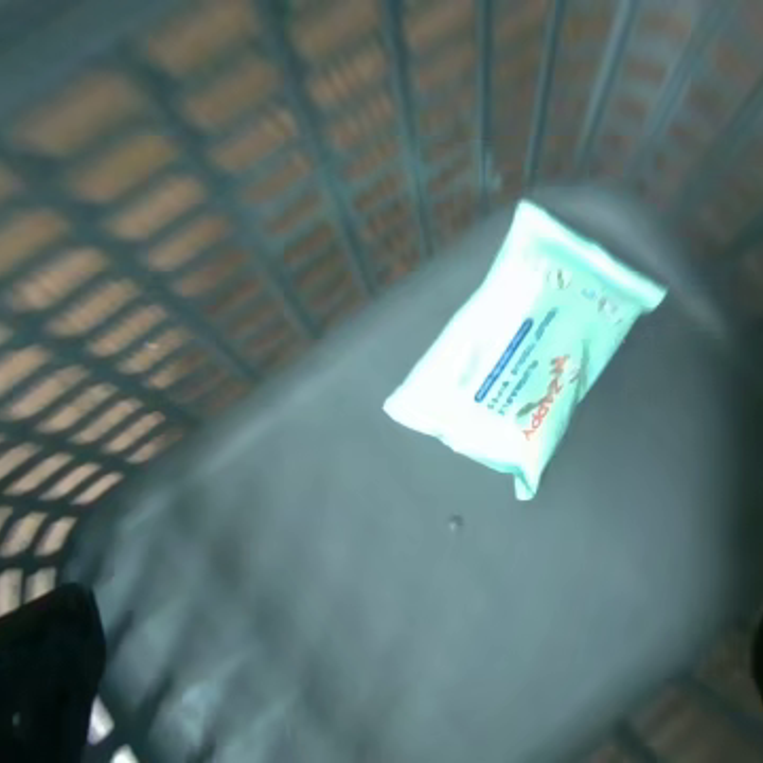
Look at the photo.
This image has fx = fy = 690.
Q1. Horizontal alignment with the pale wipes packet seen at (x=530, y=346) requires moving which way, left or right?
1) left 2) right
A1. 2

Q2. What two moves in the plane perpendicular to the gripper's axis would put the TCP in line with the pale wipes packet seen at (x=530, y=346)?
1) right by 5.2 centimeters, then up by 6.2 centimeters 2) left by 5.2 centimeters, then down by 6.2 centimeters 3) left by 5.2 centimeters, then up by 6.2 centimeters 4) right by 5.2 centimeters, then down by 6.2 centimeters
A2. 4

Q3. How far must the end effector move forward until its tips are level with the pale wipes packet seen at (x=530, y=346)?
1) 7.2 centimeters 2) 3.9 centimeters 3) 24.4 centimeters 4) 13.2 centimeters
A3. 3

